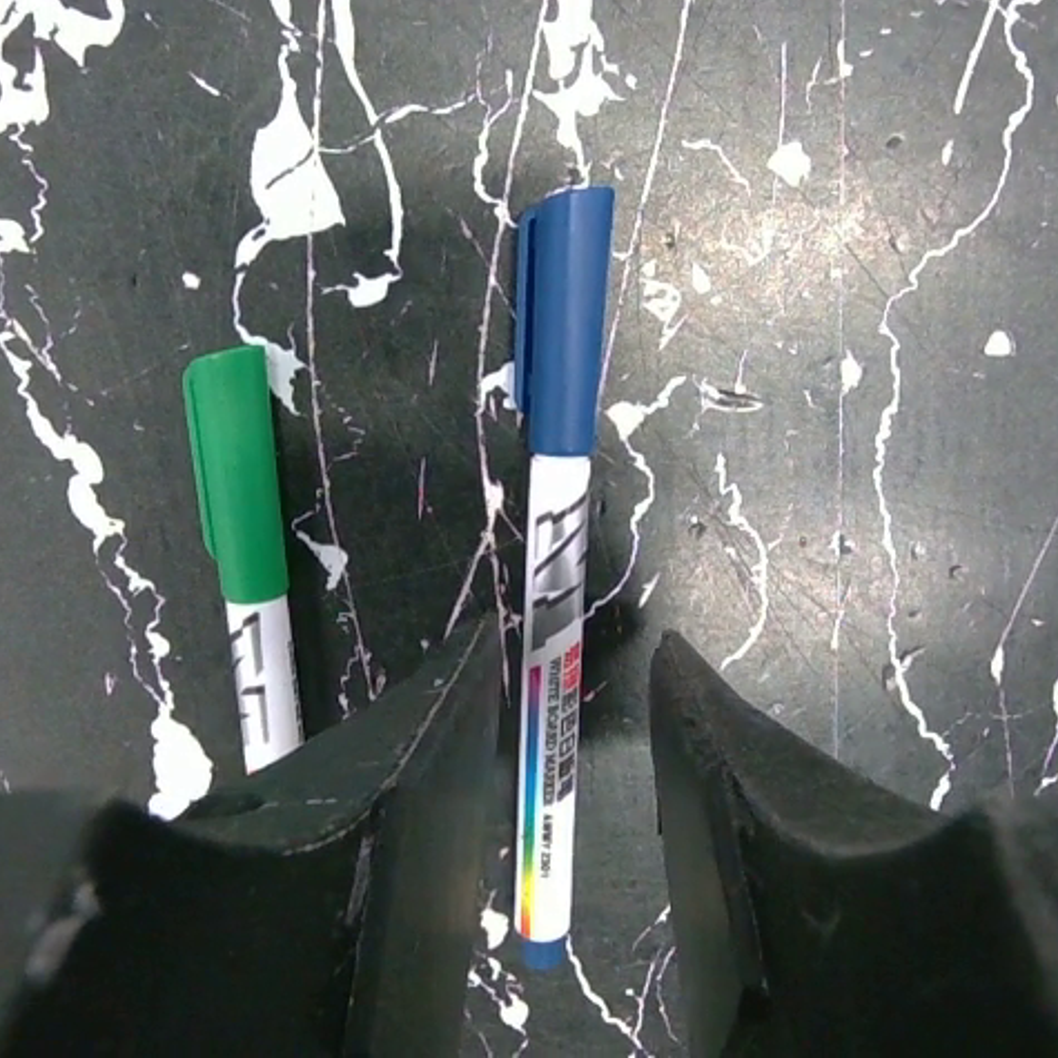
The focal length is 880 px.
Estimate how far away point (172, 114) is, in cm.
13.4
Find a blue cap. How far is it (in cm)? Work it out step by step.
Location: (564, 232)
Edges: (551, 455), (567, 193)
Size in the image = √((567 − 551)² + (455 − 193)²) = 262 px
Physical size ≈ 4.0 cm
Distance from the camera = focal length × physical size / size in the image = 880 × 4.0 / 262 = 13.4 cm
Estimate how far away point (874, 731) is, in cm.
17.0
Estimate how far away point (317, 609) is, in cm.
15.7
